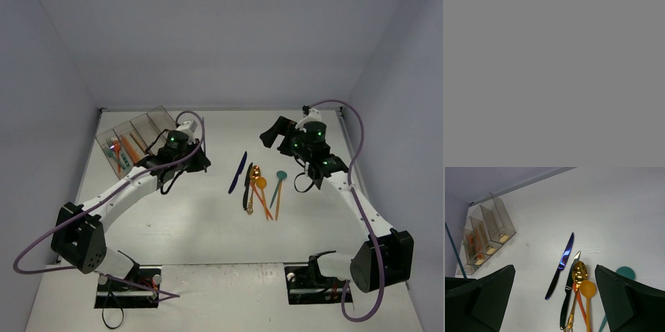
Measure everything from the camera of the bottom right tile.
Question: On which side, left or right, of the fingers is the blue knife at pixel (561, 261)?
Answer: right

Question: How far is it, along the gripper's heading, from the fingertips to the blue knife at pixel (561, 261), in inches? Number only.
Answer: 6.0

